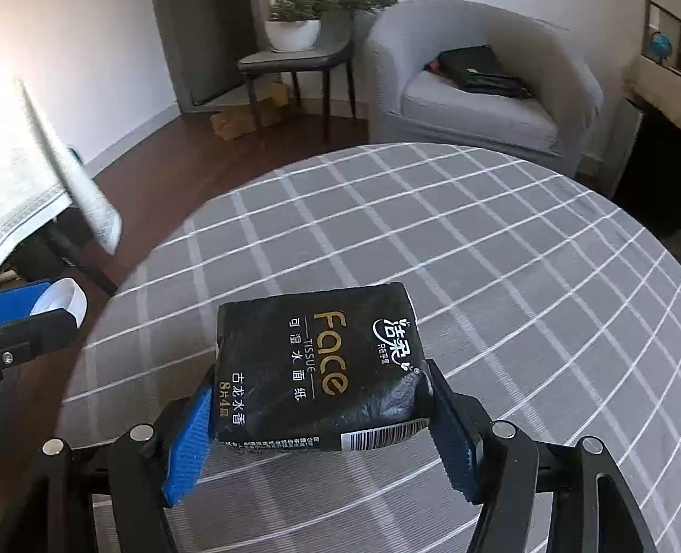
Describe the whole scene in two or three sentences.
A two-jawed gripper holds a black packet with gold and white lettering over a rounded table covered in a grey cloth with white lines. Behind the table are a grey armchair with dark items on its seat and a small piece of furniture with a potted plant on it. The room has pale walls and a dark brown floor.
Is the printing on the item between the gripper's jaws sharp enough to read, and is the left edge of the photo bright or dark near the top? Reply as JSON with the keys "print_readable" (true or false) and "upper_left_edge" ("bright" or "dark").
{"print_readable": true, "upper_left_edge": "bright"}
distance camera the black tissue pack near (x=322, y=362)
Use centimeters. Number only.
10.3
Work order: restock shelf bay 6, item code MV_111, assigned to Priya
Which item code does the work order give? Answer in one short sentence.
The work order gives the item code MV_111.
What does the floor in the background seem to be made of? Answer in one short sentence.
The floor seems to be made of dark brown wood or a wood-look material.
